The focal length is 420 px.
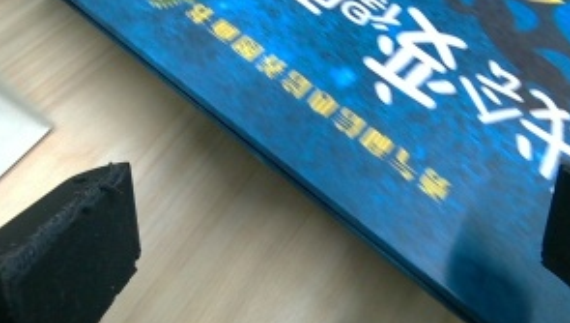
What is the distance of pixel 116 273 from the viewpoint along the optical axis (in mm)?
80

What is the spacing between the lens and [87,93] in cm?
16.3

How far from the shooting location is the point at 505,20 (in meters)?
0.144

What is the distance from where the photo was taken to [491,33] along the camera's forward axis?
13.8cm

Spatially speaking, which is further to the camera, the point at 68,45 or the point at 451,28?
the point at 68,45

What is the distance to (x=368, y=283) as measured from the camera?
14.3 cm

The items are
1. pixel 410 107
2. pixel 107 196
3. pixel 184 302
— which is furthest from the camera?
pixel 184 302

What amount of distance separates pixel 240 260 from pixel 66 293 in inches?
3.16

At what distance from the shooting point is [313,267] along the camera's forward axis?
14.4 centimetres

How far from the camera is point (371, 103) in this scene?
0.359ft

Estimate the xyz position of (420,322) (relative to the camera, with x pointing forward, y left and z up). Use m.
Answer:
(0.140, -0.045, -0.054)

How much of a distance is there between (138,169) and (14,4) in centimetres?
9.5

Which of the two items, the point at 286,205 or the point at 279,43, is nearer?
the point at 279,43

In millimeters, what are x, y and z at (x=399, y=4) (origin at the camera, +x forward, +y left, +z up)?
(140, -39, 53)

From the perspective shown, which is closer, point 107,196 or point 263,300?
point 107,196

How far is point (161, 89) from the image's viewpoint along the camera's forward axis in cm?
16.8

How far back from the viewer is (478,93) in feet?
0.394

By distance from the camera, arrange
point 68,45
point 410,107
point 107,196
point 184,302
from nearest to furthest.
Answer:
point 107,196
point 410,107
point 184,302
point 68,45

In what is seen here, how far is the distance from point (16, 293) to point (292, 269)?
97 millimetres

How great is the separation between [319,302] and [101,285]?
0.267 ft

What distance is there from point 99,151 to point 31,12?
7.4 centimetres

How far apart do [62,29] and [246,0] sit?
9.3 centimetres

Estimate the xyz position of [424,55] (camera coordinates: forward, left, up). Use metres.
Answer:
(0.126, -0.043, 0.033)
